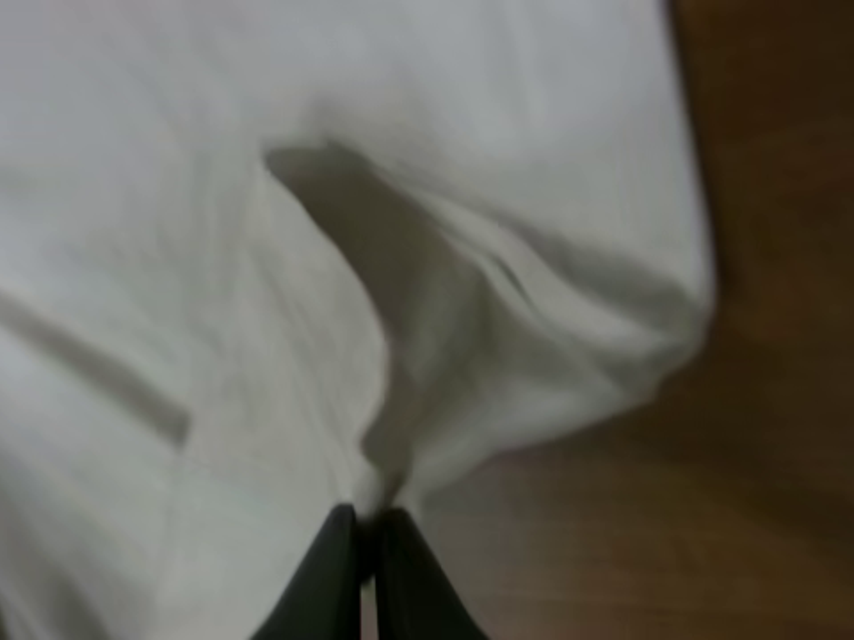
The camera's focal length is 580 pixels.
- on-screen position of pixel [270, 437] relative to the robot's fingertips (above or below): Above
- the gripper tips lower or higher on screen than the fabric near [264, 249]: Lower
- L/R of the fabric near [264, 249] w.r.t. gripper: Left
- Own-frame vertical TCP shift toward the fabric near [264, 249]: Up
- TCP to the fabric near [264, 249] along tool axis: 79 millimetres
